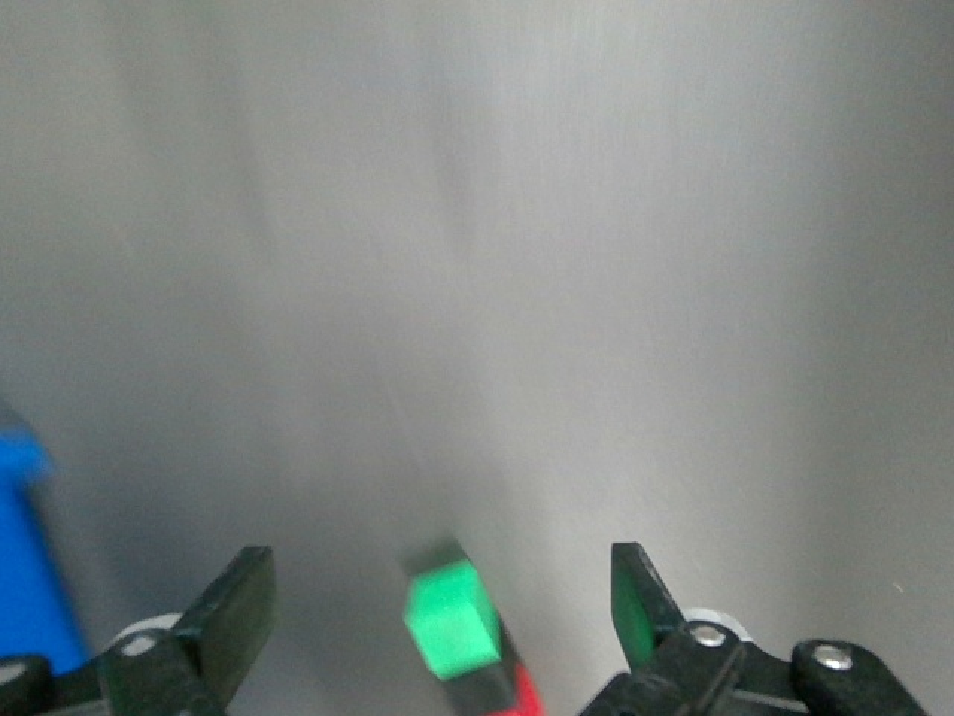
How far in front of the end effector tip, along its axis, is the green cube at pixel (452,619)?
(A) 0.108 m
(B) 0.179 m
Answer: (A) 0.108 m
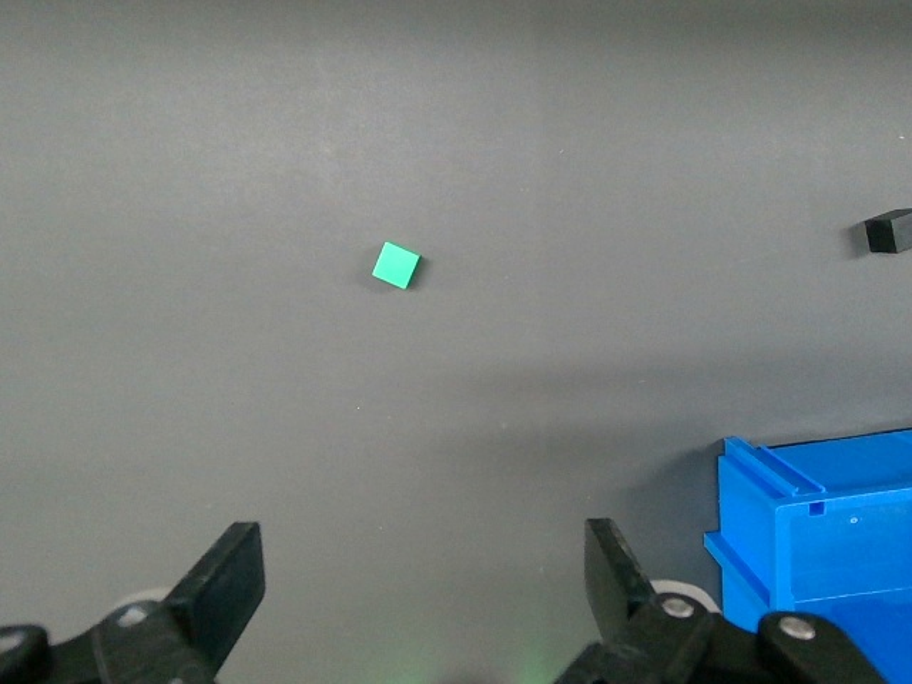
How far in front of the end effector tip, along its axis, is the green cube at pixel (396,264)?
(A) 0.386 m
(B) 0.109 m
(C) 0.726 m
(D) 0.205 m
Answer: (A) 0.386 m
